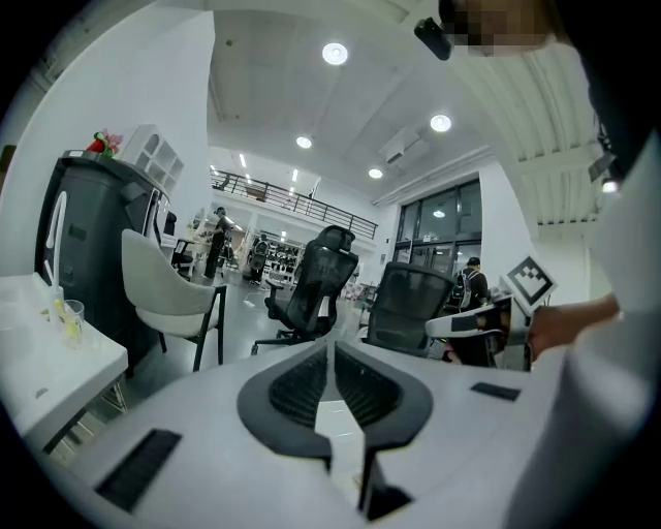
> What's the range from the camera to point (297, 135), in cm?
approximately 474.9 centimetres
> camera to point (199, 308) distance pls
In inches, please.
approximately 20.0 inches
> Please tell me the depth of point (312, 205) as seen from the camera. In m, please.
approximately 6.179 metres
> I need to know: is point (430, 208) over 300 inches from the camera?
nope
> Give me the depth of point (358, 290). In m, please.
approximately 2.344 metres
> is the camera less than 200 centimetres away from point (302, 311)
yep
